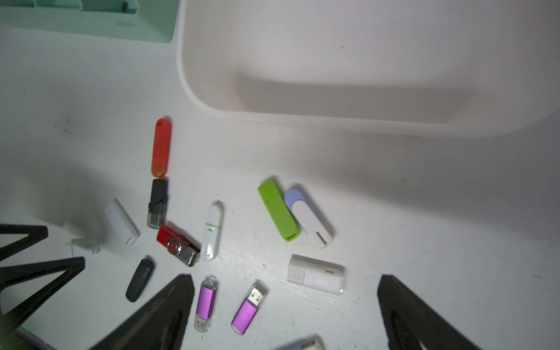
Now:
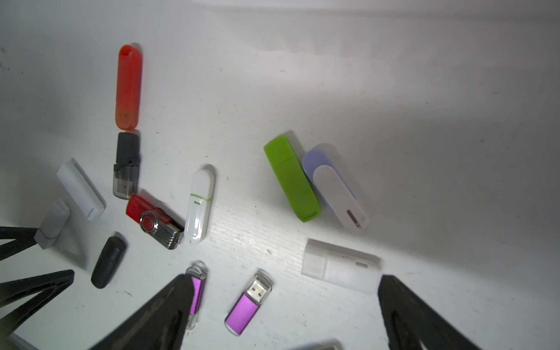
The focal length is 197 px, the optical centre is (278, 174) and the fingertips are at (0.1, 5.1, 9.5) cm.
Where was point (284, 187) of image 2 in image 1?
[272, 216]
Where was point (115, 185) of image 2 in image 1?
[149, 218]
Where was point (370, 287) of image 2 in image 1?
[337, 289]
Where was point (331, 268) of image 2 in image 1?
[308, 275]
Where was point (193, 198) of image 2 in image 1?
[207, 226]
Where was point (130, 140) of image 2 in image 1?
[161, 184]
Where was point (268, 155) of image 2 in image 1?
[260, 193]
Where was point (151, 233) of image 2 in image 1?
[175, 254]
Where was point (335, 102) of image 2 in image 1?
[305, 155]
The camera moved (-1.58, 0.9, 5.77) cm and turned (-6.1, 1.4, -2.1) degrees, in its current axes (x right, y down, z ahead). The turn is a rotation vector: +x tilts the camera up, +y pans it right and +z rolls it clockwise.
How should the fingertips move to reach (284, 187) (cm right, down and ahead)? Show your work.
In image 1: (272, 216)
Lens distortion: small
With the camera's turn undone = (272, 216) rotated by (6.1, -1.4, 2.1) degrees = (266, 194)
Disparity in x = 266 - 284 = -18 px
Pixels from centre = 266 - 278 = -12 px
Depth = (focal length * move right - pixels from centre * move ahead) / disparity = (197 * (-1.58) - (-12) * 5.77) / (-18) = (-311.26 - (-69.24)) / (-18) = -242.02 / (-18) = 13.4 cm
Right of the camera = (x - centre x) * depth / focal length = (284 - 278) * 13.4 / 197 = 0.4 cm
Down from the camera = (y - centre y) * depth / focal length = (187 - 174) * 13.4 / 197 = 0.9 cm
Offset = (right, down, depth) - fingertips = (0.4, 0.9, 13.4) - (0.1, 5.1, 9.5) = (0.3, -4.2, 3.9) cm
Would closing now pinch that exact spot? no
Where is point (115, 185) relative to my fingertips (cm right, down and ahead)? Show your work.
In image 1: (149, 218)
Lens distortion: small
With the camera's turn undone = (149, 218) rotated by (6.1, -1.4, 2.1) degrees = (143, 192)
Disparity in x = 143 - 115 = 28 px
Pixels from centre = 143 - 278 = -135 px
Depth = (focal length * move right - pixels from centre * move ahead) / disparity = (197 * (-1.58) - (-135) * 5.77) / 28 = (-311.26 - (-778.95)) / 28 = 467.69 / 28 = 16.7 cm
Right of the camera ≈ -13.9 cm
Down from the camera ≈ 0.8 cm
Offset = (right, down, depth) - fingertips = (-13.9, 0.8, 16.7) - (0.1, 5.1, 9.5) = (-14.0, -4.3, 7.2) cm
Would closing now pinch that exact spot? no
